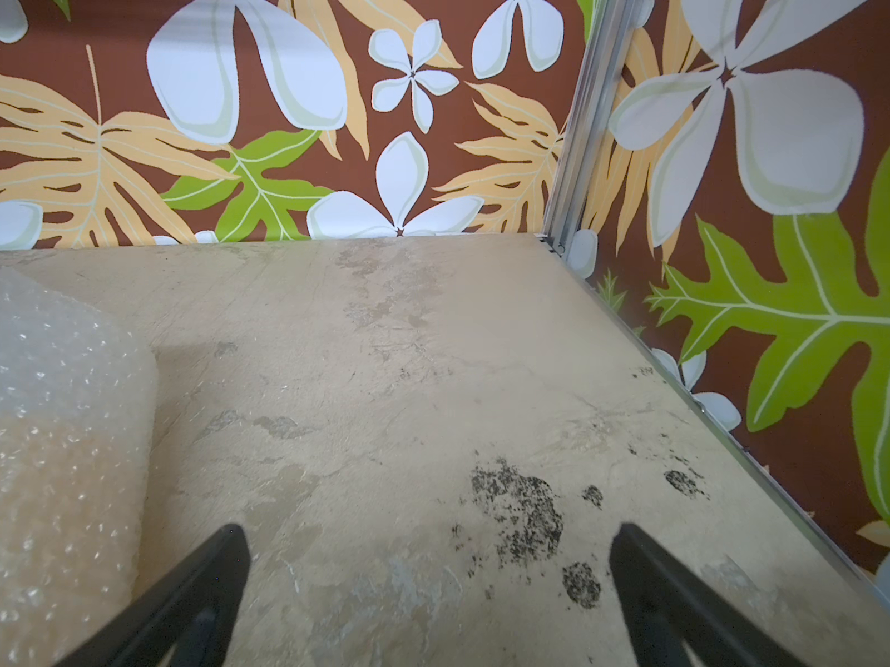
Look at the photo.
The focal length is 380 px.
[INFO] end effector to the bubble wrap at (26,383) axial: 5.7 cm
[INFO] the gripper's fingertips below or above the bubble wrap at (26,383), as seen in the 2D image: below
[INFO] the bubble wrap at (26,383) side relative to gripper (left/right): left
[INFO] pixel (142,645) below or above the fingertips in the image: below
